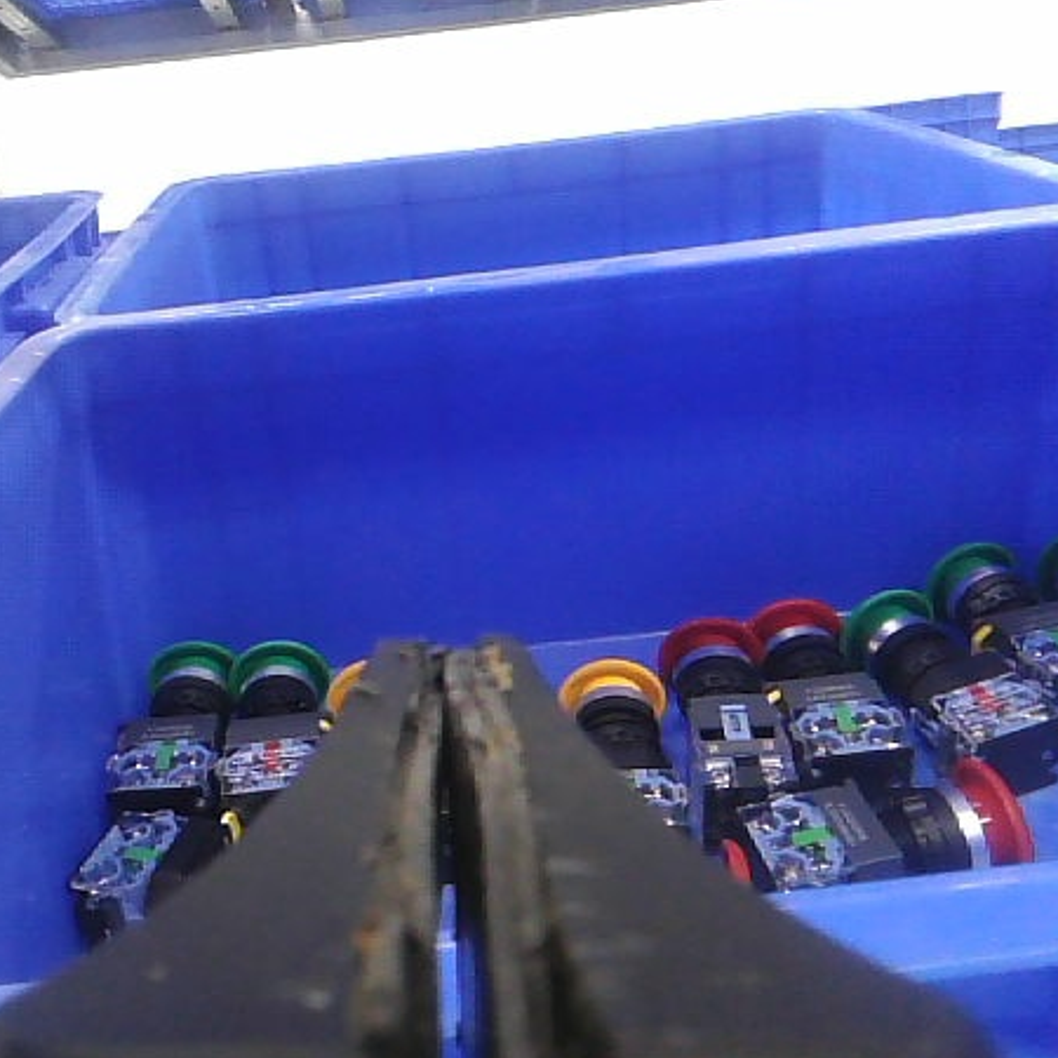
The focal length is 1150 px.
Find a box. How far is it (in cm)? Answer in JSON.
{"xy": [791, 175], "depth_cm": 73.5}
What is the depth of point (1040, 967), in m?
0.155
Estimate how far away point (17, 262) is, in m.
0.555
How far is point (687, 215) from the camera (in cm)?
74.1
